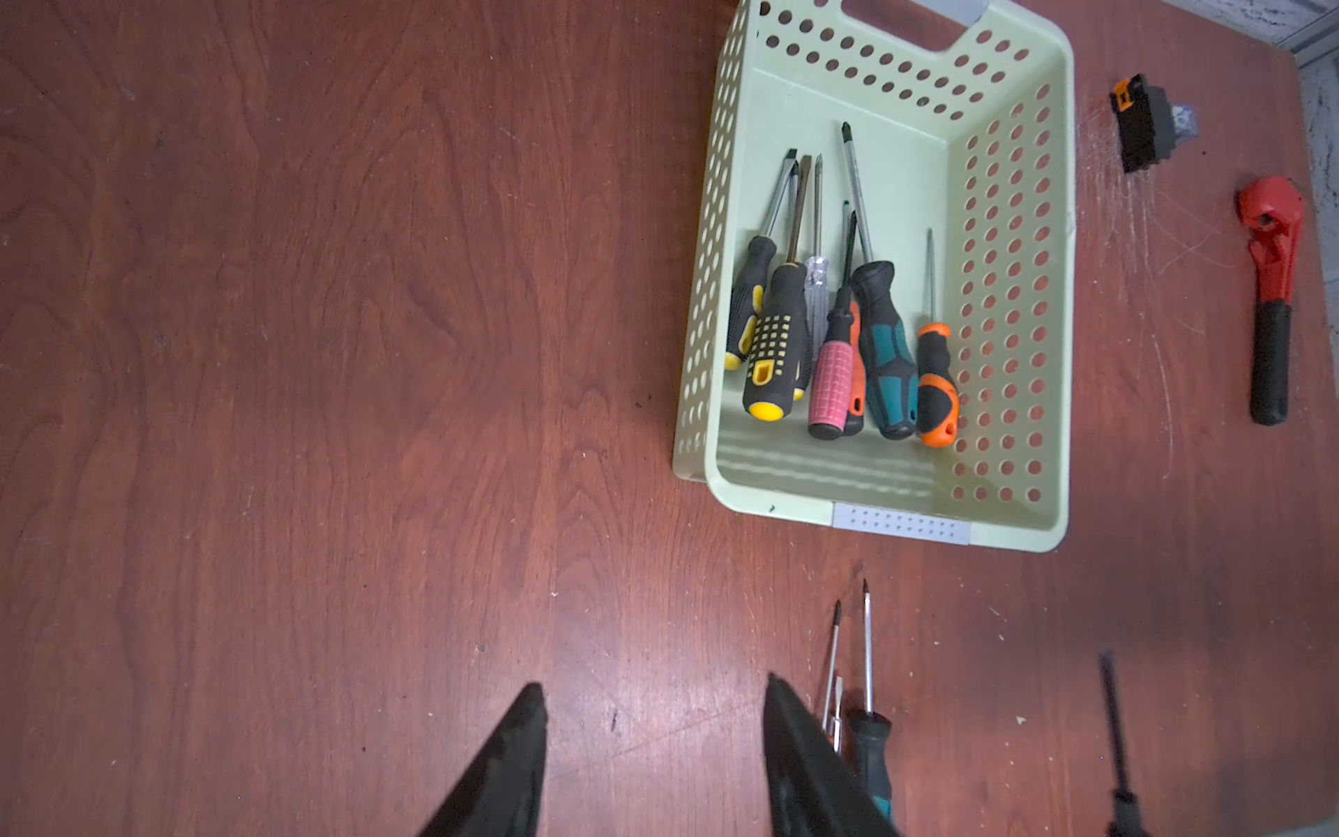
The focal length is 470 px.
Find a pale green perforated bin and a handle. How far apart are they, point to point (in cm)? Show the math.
Pale green perforated bin: pixel (959, 117), depth ≈ 35.0 cm
Handle: pixel (778, 358), depth ≈ 26.5 cm
Difference across the image ≈ 23.9 cm
Depth difference = 35.0 - 26.5 = 8.5 cm
Total distance = √(difference across the image² + depth difference²) = √(23.9² + 8.5²) = 25.4 cm
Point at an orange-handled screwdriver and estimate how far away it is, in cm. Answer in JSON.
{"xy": [936, 423], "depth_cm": 30.8}
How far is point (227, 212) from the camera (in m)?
0.243
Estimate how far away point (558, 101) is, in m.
0.293
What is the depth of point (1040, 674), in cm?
33.9
